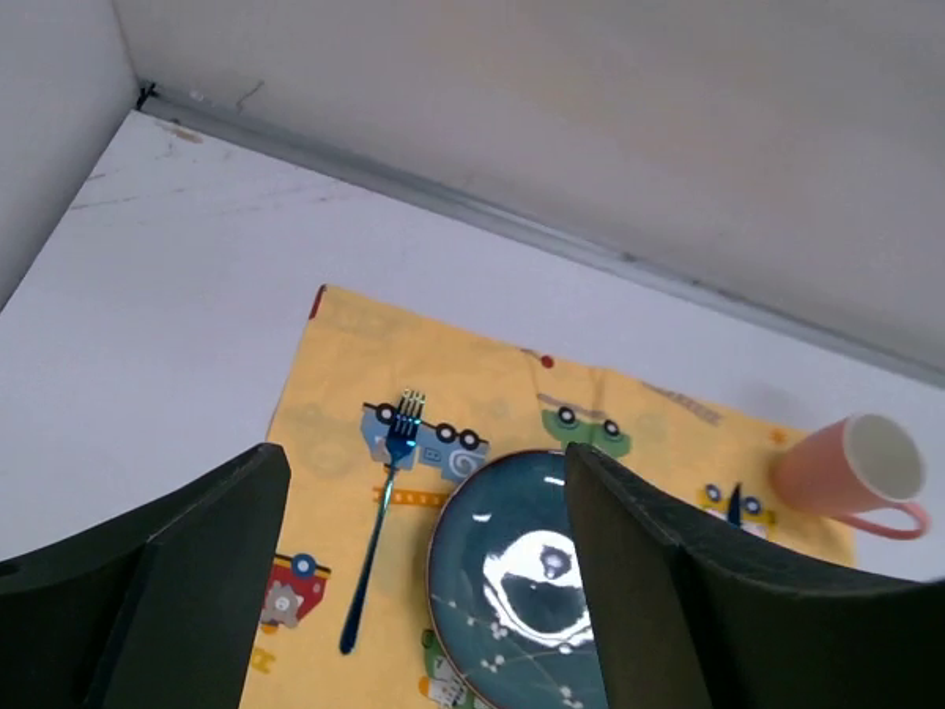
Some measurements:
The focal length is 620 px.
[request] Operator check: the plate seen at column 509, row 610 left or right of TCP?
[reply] right
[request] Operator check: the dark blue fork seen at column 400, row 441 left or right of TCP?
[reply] left
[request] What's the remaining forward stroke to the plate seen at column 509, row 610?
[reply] 85 millimetres
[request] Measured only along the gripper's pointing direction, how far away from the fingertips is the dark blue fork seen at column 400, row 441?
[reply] 211 millimetres
